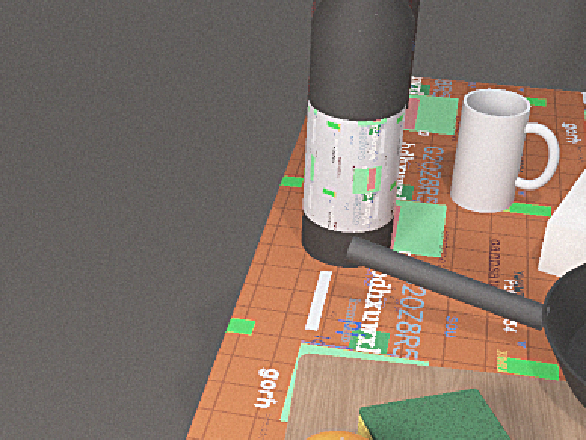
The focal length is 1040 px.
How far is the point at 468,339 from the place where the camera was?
91.7 centimetres

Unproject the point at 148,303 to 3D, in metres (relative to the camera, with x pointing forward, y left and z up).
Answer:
(2.056, 0.287, -0.165)

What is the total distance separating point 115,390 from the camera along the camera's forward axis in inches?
72.23

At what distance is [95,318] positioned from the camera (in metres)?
2.008

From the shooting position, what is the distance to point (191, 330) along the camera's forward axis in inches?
78.32

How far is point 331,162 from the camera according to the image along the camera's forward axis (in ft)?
3.108

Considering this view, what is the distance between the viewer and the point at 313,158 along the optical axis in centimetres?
96.2

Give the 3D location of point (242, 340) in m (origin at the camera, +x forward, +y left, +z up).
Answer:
(0.902, 0.044, -0.105)

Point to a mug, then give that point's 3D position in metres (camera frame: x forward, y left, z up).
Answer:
[496,150], at (1.056, -0.200, 0.068)

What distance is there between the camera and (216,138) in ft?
8.694

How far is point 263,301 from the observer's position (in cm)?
95.1
